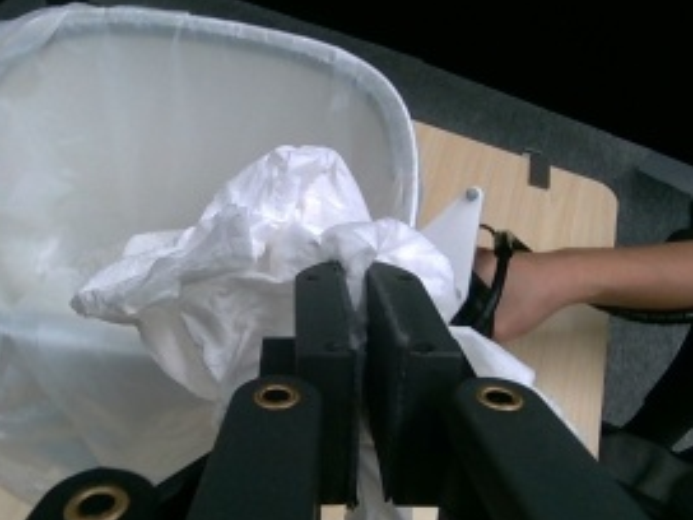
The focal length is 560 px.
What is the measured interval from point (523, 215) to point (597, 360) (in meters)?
0.157

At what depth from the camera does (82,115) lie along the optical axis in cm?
28.4

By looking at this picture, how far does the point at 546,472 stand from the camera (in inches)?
2.30

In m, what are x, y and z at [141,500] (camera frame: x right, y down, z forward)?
(-0.021, 0.025, 0.055)

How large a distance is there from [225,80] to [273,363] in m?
0.234

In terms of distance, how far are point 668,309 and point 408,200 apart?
0.296 meters

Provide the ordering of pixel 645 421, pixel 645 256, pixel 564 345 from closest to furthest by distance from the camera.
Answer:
pixel 645 256
pixel 564 345
pixel 645 421

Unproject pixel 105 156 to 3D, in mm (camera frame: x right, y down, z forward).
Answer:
(-135, -58, 301)

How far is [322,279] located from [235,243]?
28mm

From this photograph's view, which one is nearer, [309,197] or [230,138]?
[309,197]

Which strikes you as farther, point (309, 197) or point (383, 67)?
point (383, 67)

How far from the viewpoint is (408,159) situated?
0.237 meters

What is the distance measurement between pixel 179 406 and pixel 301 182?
0.085 metres

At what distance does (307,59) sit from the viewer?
27.4 cm

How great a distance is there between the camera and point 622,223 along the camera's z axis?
4.954 ft

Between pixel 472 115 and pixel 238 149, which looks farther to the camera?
pixel 472 115

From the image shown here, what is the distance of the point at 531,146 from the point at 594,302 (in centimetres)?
130.4

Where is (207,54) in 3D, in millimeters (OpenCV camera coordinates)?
(-71, -105, 279)

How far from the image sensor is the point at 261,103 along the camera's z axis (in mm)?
290

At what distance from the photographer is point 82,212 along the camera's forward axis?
309 millimetres

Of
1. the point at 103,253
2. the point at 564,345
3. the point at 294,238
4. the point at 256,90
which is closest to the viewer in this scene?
the point at 294,238

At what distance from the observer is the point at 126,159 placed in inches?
12.05

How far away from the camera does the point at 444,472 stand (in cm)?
8.1
